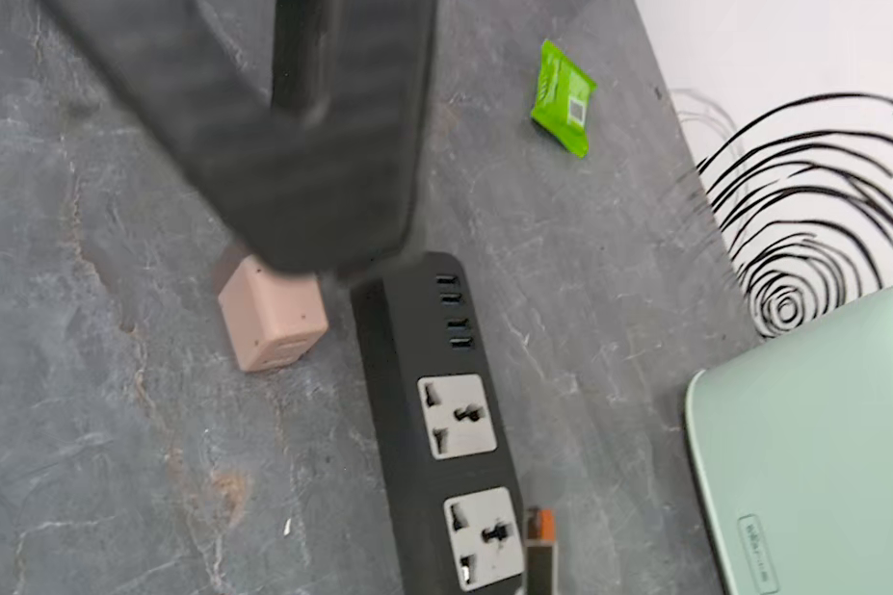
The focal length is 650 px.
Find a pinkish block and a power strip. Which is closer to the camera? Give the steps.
Pinkish block: at (273, 310), depth ≈ 24.4 cm
Power strip: at (452, 486), depth ≈ 27.1 cm
Depths: 24.4 < 27.1
Closer to the camera: pinkish block
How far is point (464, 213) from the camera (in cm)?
38.9
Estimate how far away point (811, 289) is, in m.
0.56
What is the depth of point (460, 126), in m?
0.42
